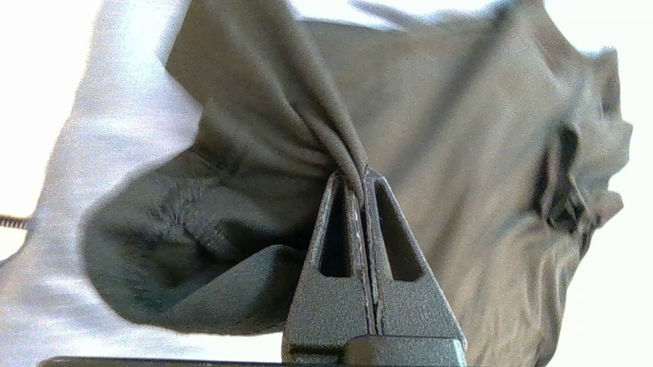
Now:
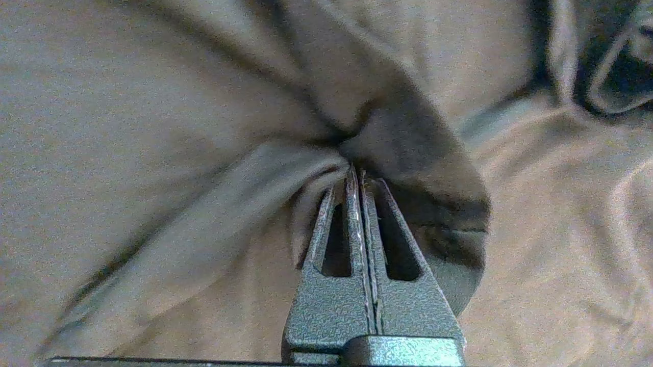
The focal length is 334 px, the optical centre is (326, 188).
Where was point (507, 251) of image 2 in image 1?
[511, 273]
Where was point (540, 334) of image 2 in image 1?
[509, 320]
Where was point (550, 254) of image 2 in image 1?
[522, 279]
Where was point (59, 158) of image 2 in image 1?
[431, 196]
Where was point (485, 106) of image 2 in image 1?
[523, 208]
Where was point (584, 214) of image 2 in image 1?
[537, 263]
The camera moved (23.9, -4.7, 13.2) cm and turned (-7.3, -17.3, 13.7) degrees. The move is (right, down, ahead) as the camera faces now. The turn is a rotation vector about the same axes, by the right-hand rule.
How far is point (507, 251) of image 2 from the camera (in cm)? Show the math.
Match in image 1: (511, 273)
Lens distortion: small
With the camera's turn undone = (511, 273) rotated by (7.3, 17.3, -13.7) degrees = (684, 174)
Shift in x = 684 − 507 = 177 px
Pixels from centre = 684 − 326 = 358 px
Depth = (focal length × move right − pixels from centre × move ahead) ÷ shift = (334 × 23.9 − 358 × 13.2) ÷ 177 = (7982.6 − 4725.6) ÷ 177 = 3257 ÷ 177 = 18.4 cm
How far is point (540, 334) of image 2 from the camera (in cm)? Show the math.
Match in image 1: (509, 320)
Lens distortion: small
With the camera's turn undone = (509, 320) rotated by (7.3, 17.3, -13.7) degrees = (690, 231)
Shift in x = 690 − 540 = 150 px
Pixels from centre = 690 − 326 = 364 px
Depth = (focal length × move right − pixels from centre × move ahead) ÷ shift = (334 × 23.9 − 364 × 13.2) ÷ 150 = (7982.6 − 4804.8) ÷ 150 = 3177.8 ÷ 150 = 21.2 cm
